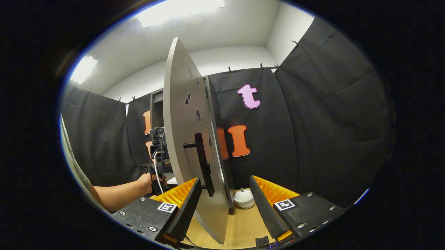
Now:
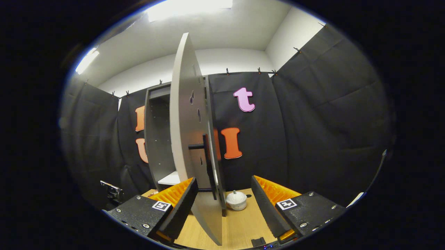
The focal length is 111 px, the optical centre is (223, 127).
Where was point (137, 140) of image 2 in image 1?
[146, 143]
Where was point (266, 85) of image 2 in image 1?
[269, 81]
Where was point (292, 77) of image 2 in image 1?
[295, 71]
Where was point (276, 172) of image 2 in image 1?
[285, 169]
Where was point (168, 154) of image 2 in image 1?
hidden
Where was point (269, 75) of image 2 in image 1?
[272, 70]
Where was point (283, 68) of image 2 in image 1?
[284, 63]
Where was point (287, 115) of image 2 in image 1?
[293, 110]
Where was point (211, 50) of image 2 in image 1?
[212, 49]
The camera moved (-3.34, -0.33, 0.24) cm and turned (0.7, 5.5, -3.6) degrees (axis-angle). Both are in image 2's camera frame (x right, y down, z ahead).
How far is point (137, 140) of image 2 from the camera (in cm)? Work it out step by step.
In image 1: (146, 143)
Lens distortion: too large to triangulate
Depth by eye ≈ 86.8 cm
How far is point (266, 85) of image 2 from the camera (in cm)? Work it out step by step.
In image 1: (269, 81)
Lens distortion: too large to triangulate
Depth by eye ≈ 99.2 cm
